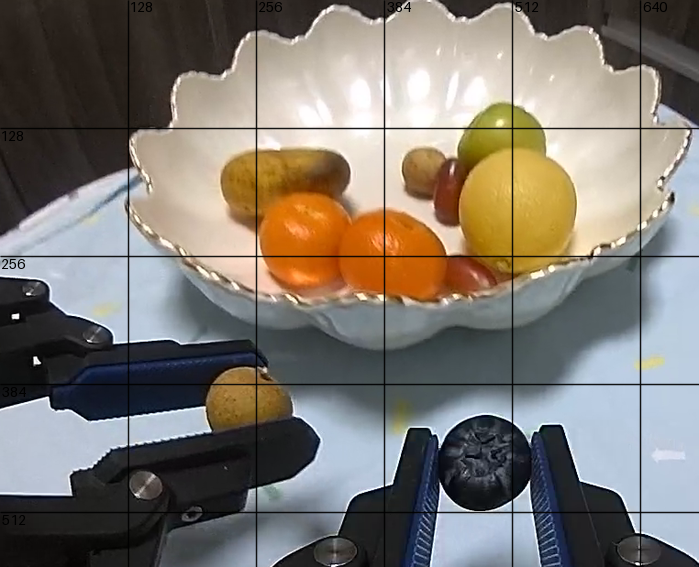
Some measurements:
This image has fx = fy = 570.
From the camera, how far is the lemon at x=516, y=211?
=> 23.0 cm.
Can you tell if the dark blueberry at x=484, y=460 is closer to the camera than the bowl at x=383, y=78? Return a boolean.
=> True
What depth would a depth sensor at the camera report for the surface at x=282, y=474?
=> 13.4 cm.
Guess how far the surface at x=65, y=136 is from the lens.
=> 82.2 cm.
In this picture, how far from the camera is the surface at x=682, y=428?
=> 19.6 cm.
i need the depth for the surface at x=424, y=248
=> 23.4 cm.
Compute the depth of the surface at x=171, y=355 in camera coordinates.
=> 14.0 cm.
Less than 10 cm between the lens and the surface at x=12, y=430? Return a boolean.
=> False
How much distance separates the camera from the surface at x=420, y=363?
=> 24.4 cm.
